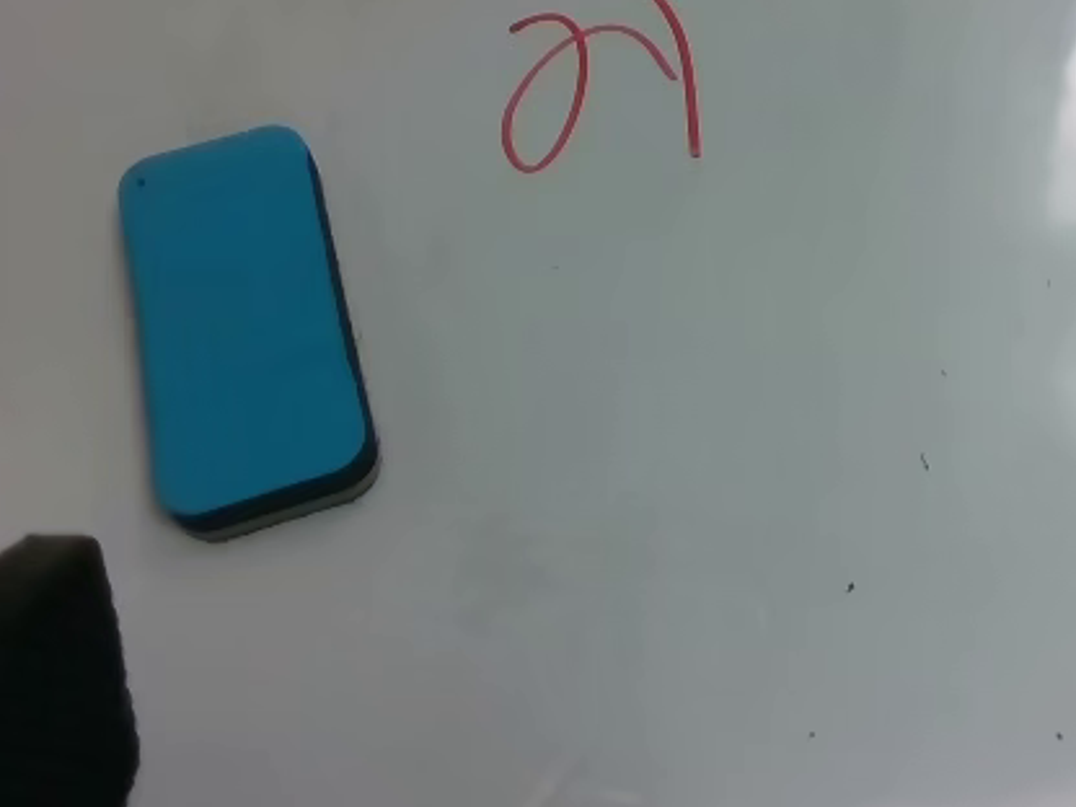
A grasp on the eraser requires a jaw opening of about 52 millimetres.
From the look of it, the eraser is 398 millimetres from the camera.
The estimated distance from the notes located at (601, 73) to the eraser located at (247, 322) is 126 millimetres.
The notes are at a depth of 458 millimetres.
